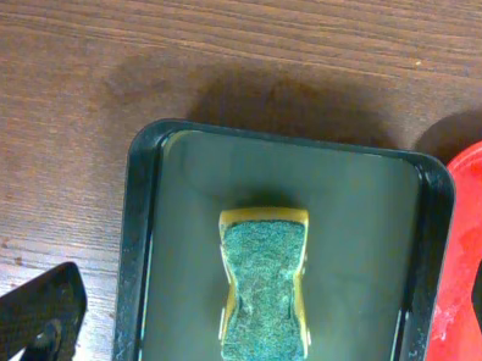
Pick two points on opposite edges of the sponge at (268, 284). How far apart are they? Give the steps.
Real size ≈ 4.4 cm
Endpoints: (230, 284), (300, 284)
Size in pixels = 300 − 230 = 70 px
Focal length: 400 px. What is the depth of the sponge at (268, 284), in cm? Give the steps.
Distance = focal length × real size ÷ size in pixels = 400 × 4.4 ÷ 70 = 25.1 cm
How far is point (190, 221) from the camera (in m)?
0.267
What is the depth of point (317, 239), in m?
0.267
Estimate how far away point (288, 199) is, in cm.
26.6
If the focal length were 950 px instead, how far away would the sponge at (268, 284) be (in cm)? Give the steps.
Distance = focal length × real size ÷ size in pixels = 950 × 4.4 ÷ 70 = 59.7 cm
